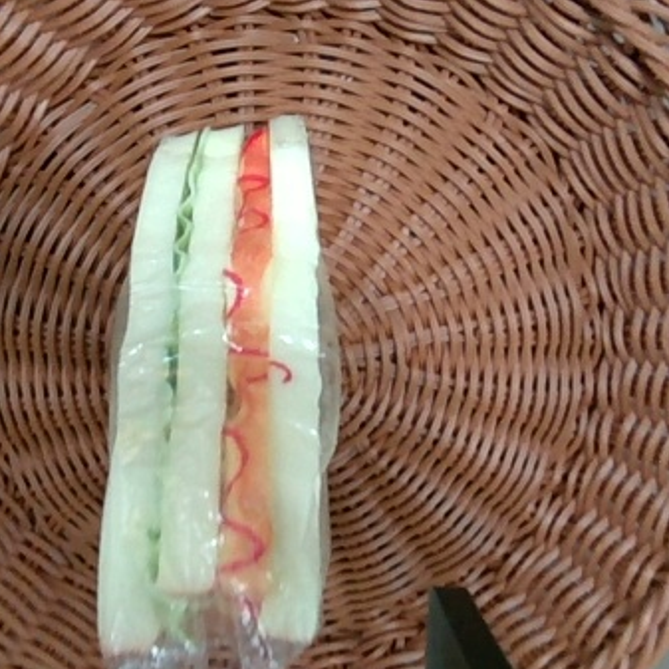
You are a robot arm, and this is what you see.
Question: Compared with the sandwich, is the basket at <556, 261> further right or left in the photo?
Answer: Right.

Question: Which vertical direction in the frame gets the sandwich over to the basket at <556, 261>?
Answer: Up.

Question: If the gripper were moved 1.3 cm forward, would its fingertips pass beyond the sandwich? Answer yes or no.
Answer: No.

